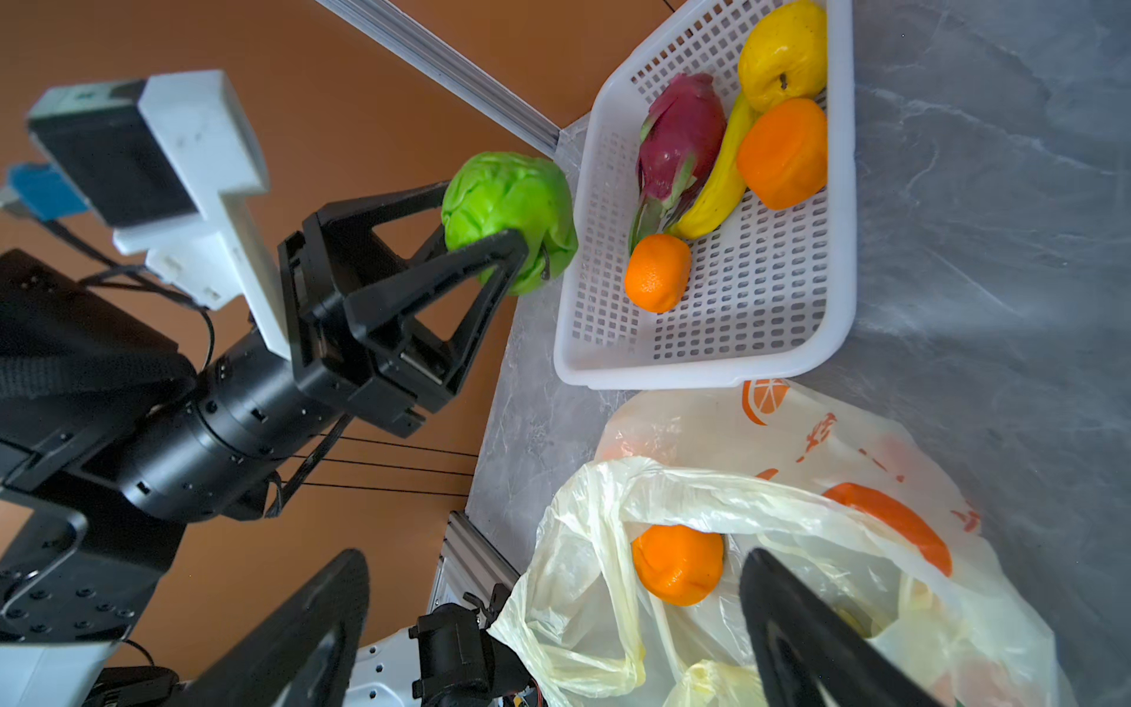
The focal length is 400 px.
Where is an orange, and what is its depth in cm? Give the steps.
Pixel: (657, 273)
Opposite edges: (628, 263), (687, 282)
Span in the image = sqrt((687 - 628)**2 + (282 - 263)**2) = 62 px
Actual span ~ 6.0 cm
Depth = focal length * actual span / span in the image = 400 * 6.0 / 62 = 38.7 cm
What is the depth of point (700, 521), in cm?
18.6
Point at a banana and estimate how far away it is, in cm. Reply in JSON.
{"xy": [724, 187], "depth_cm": 37.8}
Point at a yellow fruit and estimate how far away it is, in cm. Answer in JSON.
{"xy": [783, 62], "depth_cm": 32.7}
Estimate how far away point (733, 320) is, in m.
0.369
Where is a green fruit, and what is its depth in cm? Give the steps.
Pixel: (508, 190)
Opposite edges: (456, 174), (572, 256)
Span in the image = sqrt((572 - 456)**2 + (256 - 174)**2) = 142 px
Actual span ~ 6.6 cm
Depth = focal length * actual span / span in the image = 400 * 6.6 / 142 = 18.6 cm
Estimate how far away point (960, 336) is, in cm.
24.7
